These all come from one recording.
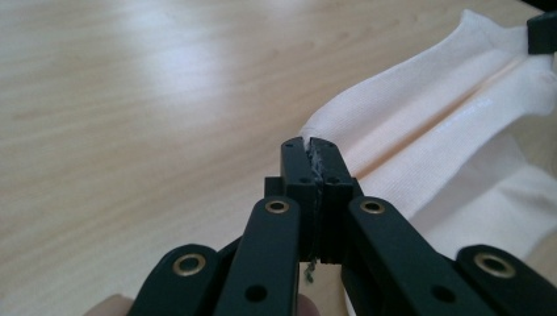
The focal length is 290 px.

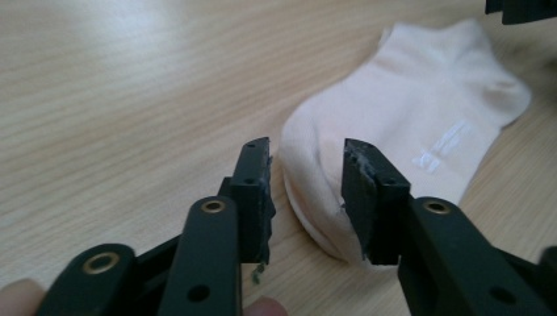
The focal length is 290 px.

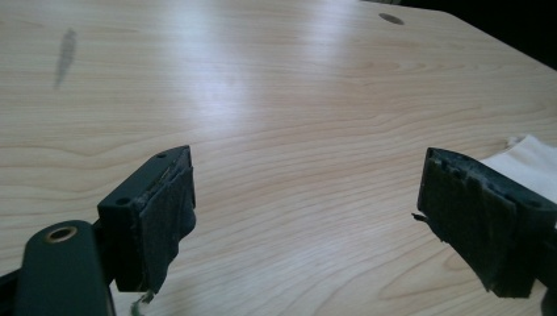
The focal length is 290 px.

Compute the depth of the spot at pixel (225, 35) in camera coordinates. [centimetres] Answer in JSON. {"value_cm": 30.1}
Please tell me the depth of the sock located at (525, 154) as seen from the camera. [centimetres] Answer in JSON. {"value_cm": 25.8}
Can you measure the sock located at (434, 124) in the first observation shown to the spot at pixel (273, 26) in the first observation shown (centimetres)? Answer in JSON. {"value_cm": 21.4}
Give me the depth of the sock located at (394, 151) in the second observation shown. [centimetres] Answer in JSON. {"value_cm": 14.0}
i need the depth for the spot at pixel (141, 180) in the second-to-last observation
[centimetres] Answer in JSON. {"value_cm": 11.6}
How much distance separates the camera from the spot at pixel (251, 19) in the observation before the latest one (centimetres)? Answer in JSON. {"value_cm": 18.4}
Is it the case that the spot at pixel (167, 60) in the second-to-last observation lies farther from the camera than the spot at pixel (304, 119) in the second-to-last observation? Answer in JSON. {"value": true}
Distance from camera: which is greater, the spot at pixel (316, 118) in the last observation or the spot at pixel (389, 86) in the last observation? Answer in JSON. {"value": "spot at pixel (389, 86) in the last observation"}
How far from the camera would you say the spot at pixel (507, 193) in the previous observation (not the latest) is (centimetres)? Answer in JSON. {"value_cm": 15.4}
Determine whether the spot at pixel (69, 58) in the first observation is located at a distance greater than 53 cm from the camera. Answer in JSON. {"value": false}
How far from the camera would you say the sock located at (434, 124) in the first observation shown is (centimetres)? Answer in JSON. {"value_cm": 14.8}
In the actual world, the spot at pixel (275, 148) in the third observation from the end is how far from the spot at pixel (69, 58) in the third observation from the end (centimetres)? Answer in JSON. {"value_cm": 18.9}
